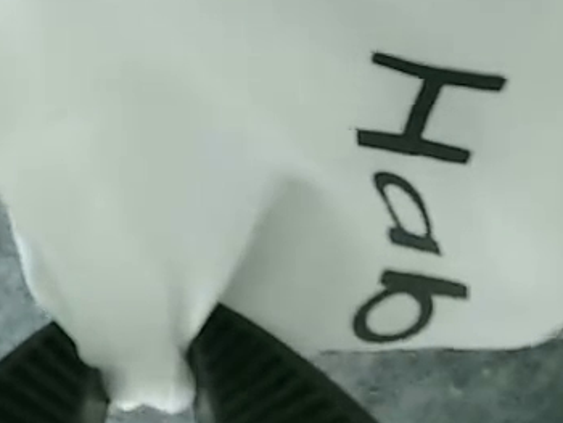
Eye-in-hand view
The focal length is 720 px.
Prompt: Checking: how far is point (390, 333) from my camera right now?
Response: 15 cm.

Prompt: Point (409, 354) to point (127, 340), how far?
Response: 8 cm.

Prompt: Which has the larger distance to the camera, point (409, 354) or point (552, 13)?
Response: Point (409, 354).

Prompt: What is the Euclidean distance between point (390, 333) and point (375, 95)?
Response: 5 cm.

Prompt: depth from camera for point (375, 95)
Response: 12 cm.

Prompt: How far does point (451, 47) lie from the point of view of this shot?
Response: 12 cm.

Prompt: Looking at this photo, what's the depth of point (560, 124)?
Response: 13 cm.

